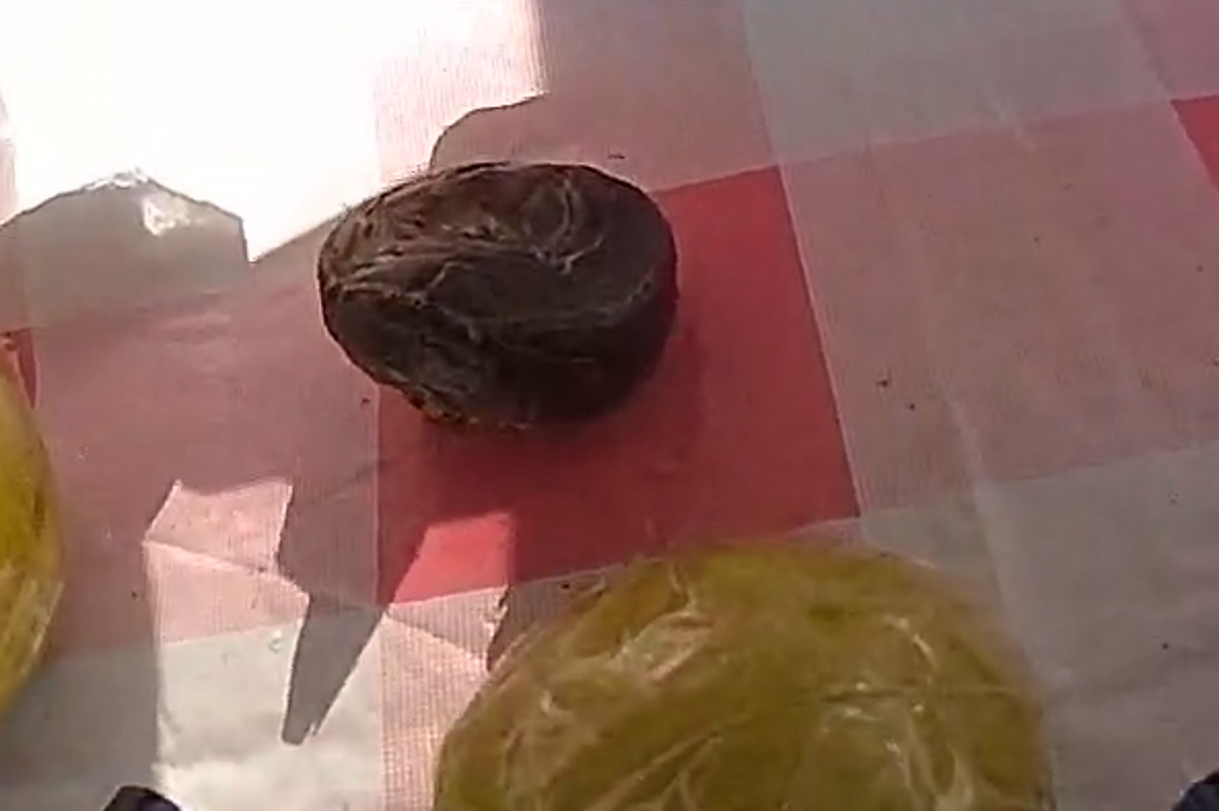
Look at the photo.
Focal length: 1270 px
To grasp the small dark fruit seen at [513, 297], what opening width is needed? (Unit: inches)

1.6

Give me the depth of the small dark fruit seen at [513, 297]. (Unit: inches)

5.3

